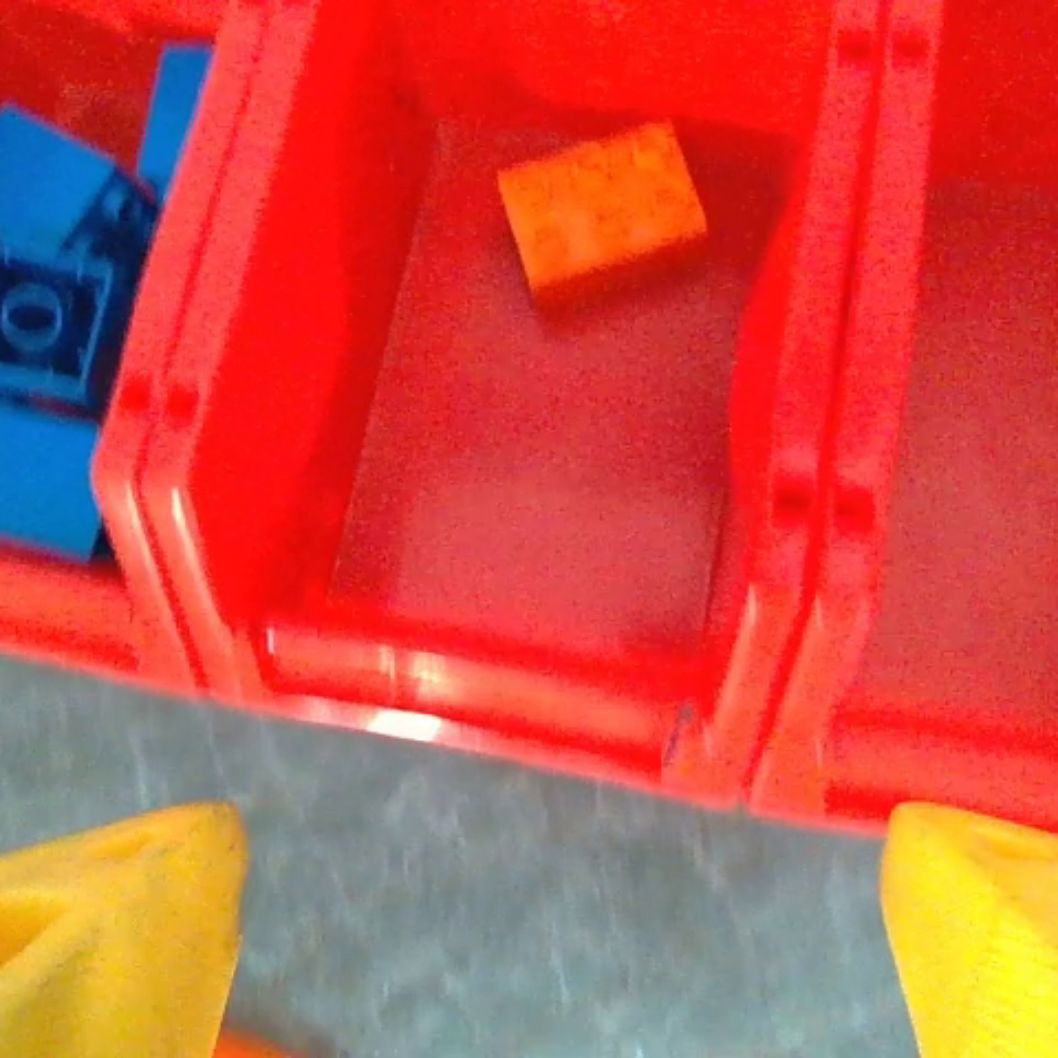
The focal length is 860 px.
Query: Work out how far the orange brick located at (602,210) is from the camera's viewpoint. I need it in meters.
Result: 0.218m.
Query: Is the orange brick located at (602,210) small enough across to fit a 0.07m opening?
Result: Yes.
